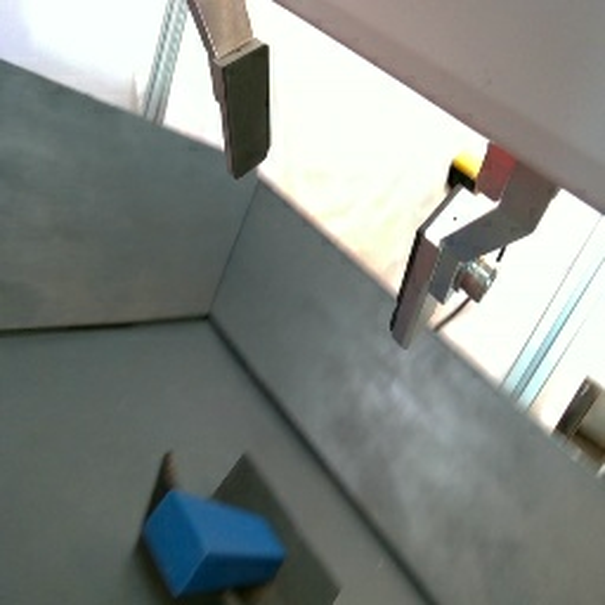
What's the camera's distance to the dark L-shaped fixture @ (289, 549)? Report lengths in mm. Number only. 306
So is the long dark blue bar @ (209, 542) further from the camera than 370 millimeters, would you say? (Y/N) N
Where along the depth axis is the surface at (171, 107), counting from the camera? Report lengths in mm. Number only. 937
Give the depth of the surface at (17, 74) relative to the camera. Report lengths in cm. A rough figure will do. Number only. 38
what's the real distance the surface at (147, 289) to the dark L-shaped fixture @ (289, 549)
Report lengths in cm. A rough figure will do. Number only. 30
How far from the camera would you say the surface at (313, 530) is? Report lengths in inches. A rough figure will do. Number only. 15
